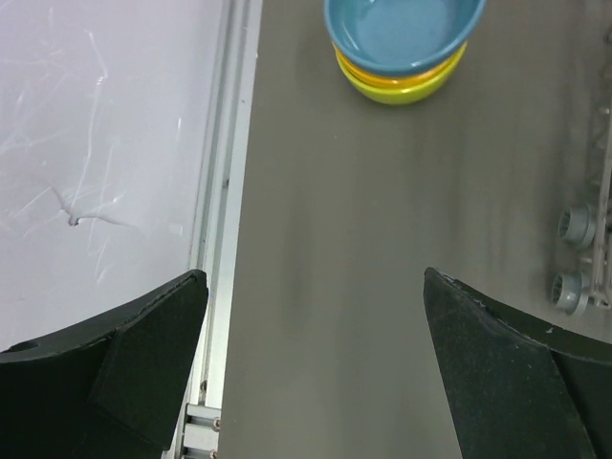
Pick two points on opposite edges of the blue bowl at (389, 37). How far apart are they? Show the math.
True span ≈ 9.6 cm
Opposite edges: (332, 38), (467, 38)
Apparent span = 467 - 332 = 135 px
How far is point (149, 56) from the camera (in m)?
0.384
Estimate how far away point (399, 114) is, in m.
0.362
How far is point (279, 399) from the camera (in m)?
0.337
